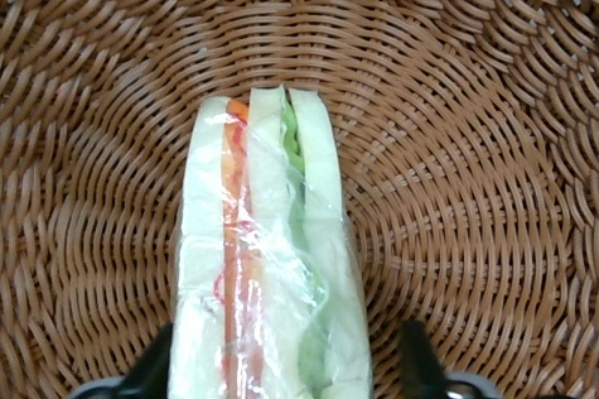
The left-right offset of the basket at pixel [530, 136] with respect to the end effector is 10cm to the right.
Straight-line range from the fingertips to the sandwich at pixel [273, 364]: 5cm.
Looking down the gripper's axis, the fingertips are behind the basket by 4cm.
